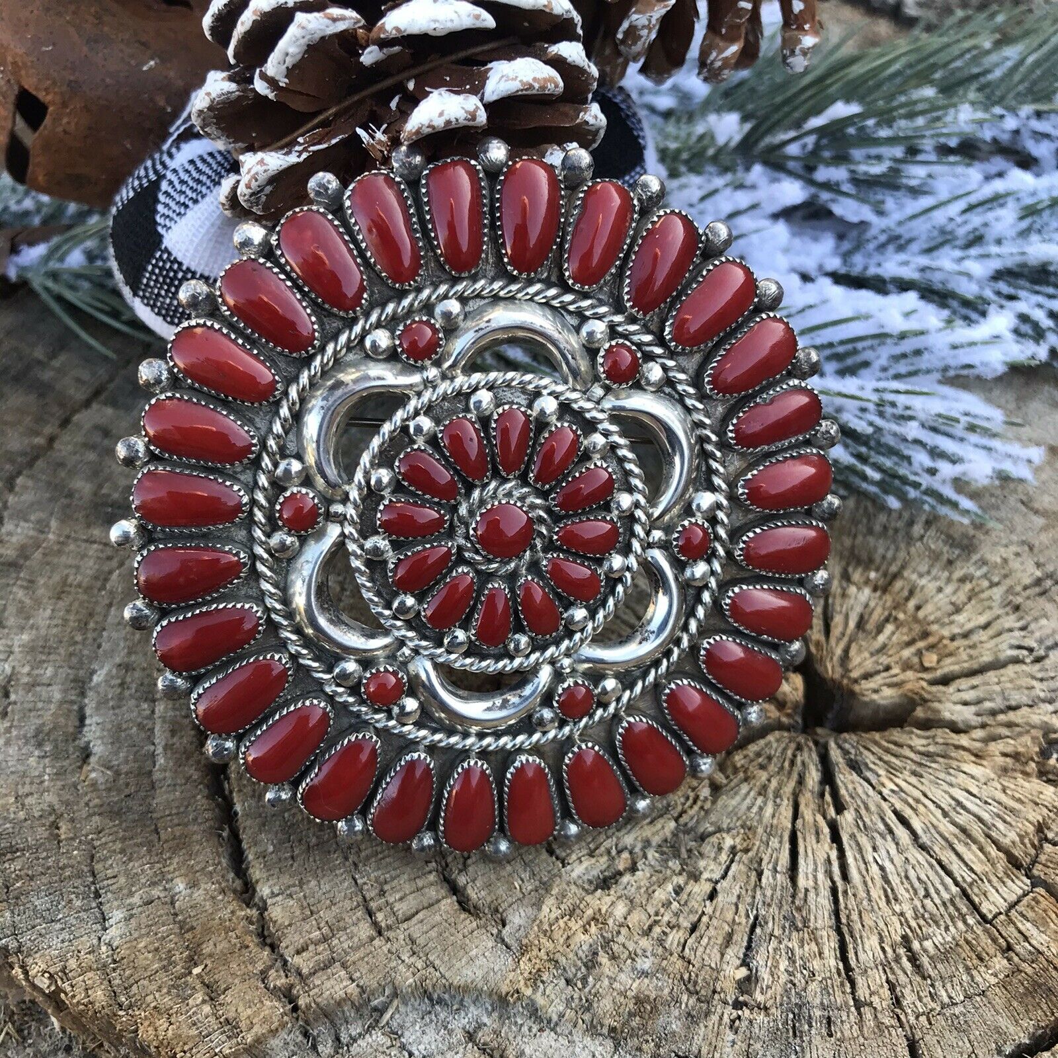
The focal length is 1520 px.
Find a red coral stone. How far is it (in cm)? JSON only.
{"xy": [529, 213], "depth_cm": 16.6}
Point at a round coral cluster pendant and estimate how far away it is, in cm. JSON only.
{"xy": [476, 500], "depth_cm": 17.1}
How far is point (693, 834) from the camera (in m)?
0.177
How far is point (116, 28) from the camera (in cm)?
19.0
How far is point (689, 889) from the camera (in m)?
0.169
